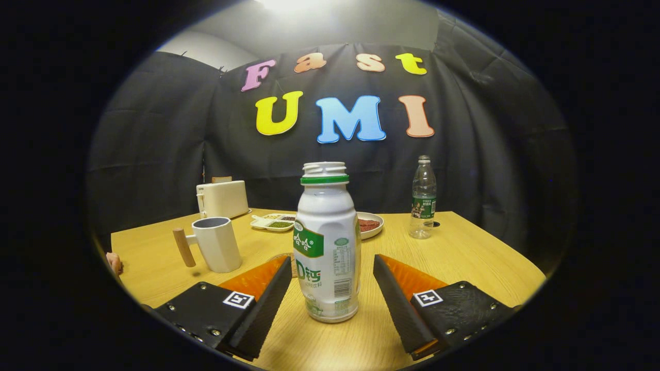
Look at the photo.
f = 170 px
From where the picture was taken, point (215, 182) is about 25 in away.
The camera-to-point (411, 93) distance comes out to 30 in.
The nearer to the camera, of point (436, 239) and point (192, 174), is point (436, 239).
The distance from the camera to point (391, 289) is 4 in.
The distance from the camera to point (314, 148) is 35 in.
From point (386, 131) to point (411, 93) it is 14 in.
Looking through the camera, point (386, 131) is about 32 in away.
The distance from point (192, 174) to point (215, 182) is 25 in.
